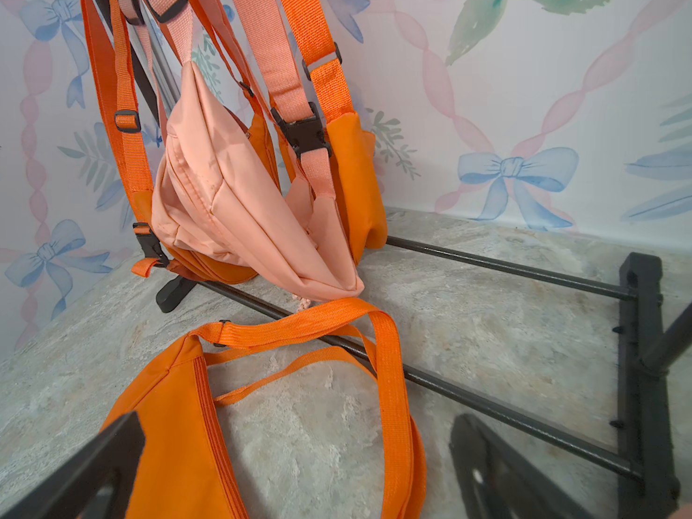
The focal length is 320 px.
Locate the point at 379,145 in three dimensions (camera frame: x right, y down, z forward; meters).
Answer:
(0.054, -0.187, 0.558)

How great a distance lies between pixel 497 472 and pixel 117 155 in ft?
1.45

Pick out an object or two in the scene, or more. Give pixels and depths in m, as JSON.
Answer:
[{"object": "rack", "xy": [505, 267], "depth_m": 0.447}]

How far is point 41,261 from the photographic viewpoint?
526mm

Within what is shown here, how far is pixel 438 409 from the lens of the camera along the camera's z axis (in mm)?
345

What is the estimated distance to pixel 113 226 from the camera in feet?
2.08

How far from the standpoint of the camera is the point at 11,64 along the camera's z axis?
0.43 meters

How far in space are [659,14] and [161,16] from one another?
0.47 m

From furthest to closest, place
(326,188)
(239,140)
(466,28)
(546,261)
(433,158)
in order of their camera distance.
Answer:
(433,158) → (546,261) → (466,28) → (326,188) → (239,140)

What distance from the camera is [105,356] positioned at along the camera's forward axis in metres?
0.44

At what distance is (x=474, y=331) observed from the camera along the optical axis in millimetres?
406

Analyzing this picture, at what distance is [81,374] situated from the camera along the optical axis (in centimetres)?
41.9

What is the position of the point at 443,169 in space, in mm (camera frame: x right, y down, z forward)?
(154, -139, 539)

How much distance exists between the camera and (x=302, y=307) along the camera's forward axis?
0.44 m

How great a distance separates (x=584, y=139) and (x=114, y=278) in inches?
30.88

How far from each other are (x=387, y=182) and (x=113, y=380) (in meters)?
0.53

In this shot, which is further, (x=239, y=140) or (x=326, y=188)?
(x=326, y=188)

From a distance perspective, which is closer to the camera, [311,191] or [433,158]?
[311,191]
